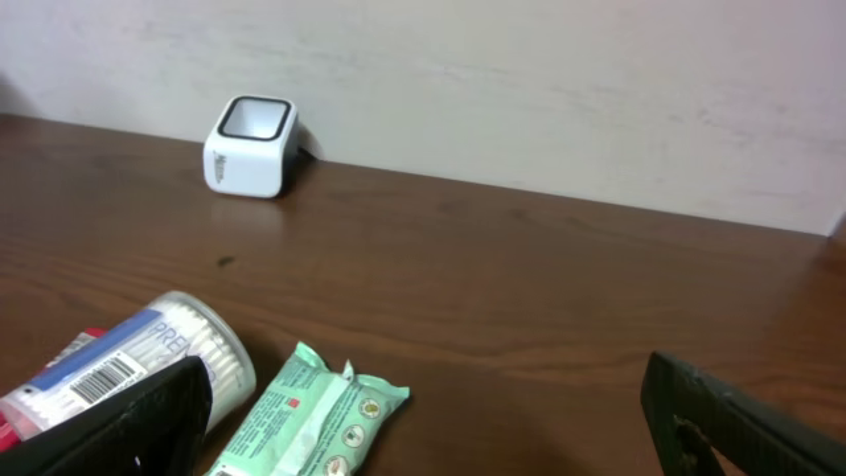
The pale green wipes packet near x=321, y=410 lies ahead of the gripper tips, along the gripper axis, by 104mm.
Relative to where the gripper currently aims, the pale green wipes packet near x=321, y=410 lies 55mm to the left and 116mm down.
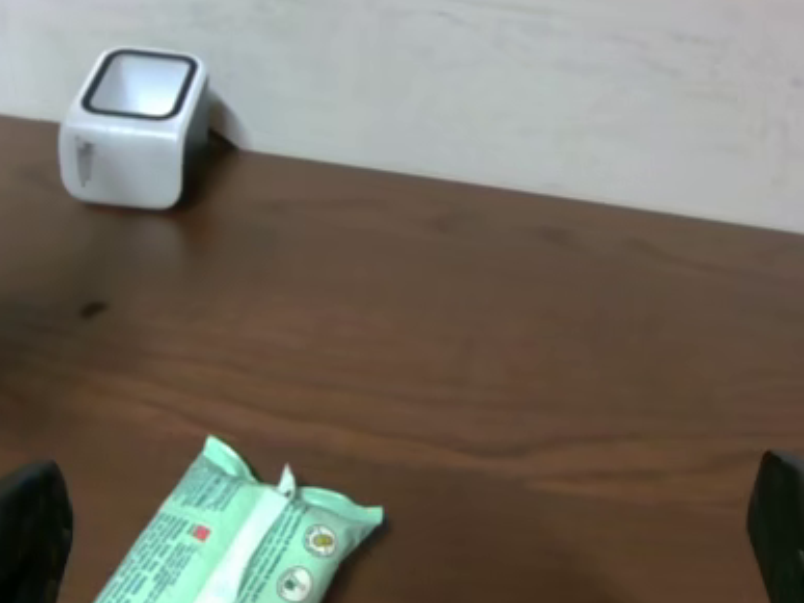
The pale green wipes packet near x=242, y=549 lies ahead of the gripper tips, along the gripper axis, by 101mm.
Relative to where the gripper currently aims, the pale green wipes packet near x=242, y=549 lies 56mm to the left and 116mm down.
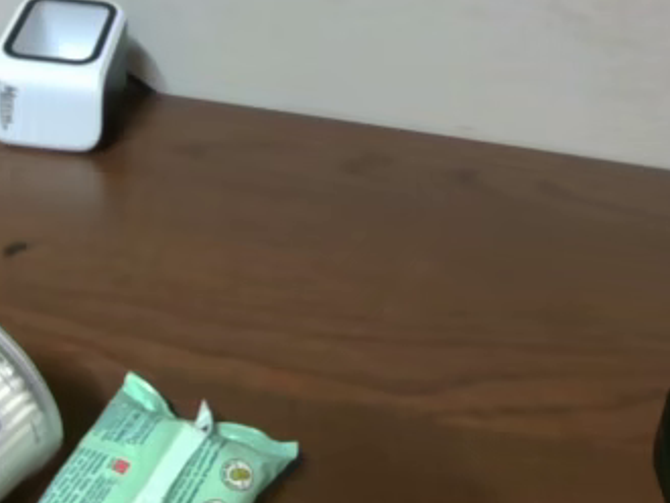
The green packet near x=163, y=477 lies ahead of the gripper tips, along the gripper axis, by 107mm.
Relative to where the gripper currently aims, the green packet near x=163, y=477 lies 56mm to the left and 119mm down.
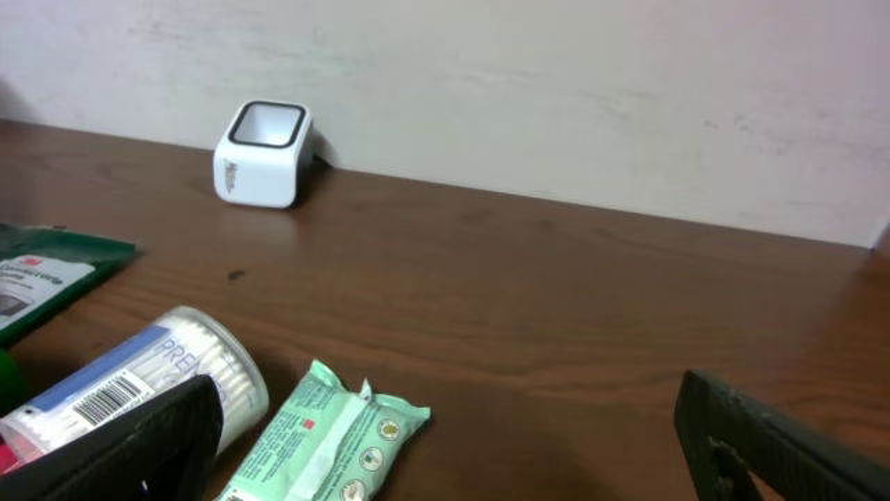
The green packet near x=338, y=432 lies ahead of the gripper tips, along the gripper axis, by 107mm.
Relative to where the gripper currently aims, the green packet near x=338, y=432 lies 56mm to the left and 119mm down.
